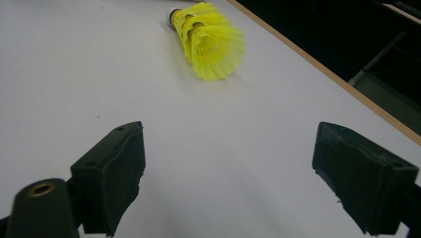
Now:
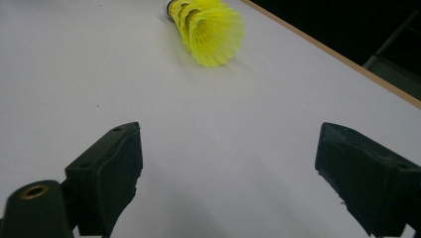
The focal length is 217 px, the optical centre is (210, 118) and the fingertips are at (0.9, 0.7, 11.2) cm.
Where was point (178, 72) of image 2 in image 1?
[178, 84]
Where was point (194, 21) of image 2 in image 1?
[198, 36]
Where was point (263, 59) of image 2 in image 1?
[260, 75]
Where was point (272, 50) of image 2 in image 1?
[269, 65]
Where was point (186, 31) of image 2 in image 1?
[188, 43]
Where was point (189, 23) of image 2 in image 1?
[191, 35]
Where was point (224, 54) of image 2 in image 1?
[224, 68]
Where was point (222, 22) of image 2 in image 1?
[224, 37]
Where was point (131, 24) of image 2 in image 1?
[133, 30]
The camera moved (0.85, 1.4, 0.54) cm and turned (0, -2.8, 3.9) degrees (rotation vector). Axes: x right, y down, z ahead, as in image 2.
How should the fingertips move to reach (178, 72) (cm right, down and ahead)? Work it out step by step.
In image 1: (178, 84)
Lens distortion: small
Corrected for the turn = (178, 84) rotated by (0, 2.8, -3.9) degrees = (187, 86)
Disparity in y = 86 - 72 = 14 px
Pixels from centre = 86 - 118 = -32 px
Depth = (focal length × move down - pixels from centre × move ahead) / disparity = (217 × 1.4 - (-32) × 0.54) / 14 = (303.8 - (-17.28)) / 14 = 321.08 / 14 = 22.9 cm
Right of the camera = (x - centre x) × depth / focal length = (178 - 210) × 22.9 / 217 = -3.4 cm
Down from the camera = (y - centre y) × depth / focal length = (72 - 118) × 22.9 / 217 = -4.9 cm
Offset = (right, down, depth) - fingertips = (-3.4, -4.9, 22.9) - (0.9, 0.7, 11.2) = (-4.3, -5.6, 11.7) cm
Between the fingers? no
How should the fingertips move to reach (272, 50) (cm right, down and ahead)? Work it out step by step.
In image 1: (269, 65)
Lens distortion: small
Corrected for the turn = (269, 65) rotated by (0, 2.8, -3.9) degrees = (277, 60)
Disparity in y = 60 - 50 = 10 px
Pixels from centre = 60 - 118 = -58 px
Depth = (focal length × move down - pixels from centre × move ahead) / disparity = (217 × 1.4 - (-58) × 0.54) / 10 = (303.8 - (-31.32)) / 10 = 335.12 / 10 = 33.5 cm
Right of the camera ≈ 9.7 cm
Down from the camera ≈ -10.7 cm
Offset = (right, down, depth) - fingertips = (9.7, -10.7, 33.5) - (0.9, 0.7, 11.2) = (8.8, -11.4, 22.3) cm
Between the fingers? no
